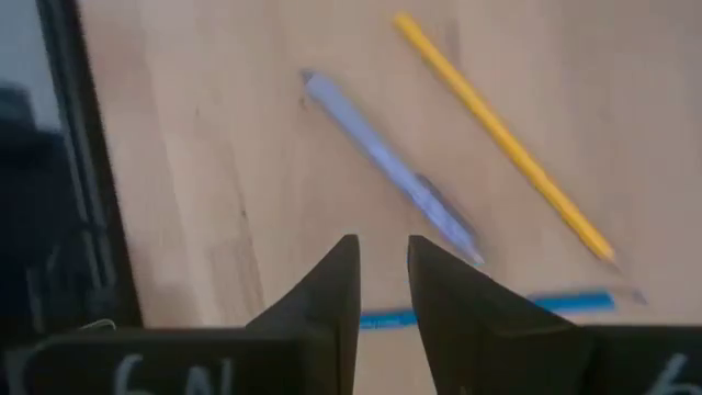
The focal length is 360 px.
the grey-blue pen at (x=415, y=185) L/R of the gripper = right
the grey-blue pen forward separation from the fingertips along the gripper's pointing direction (cm) = 8.7
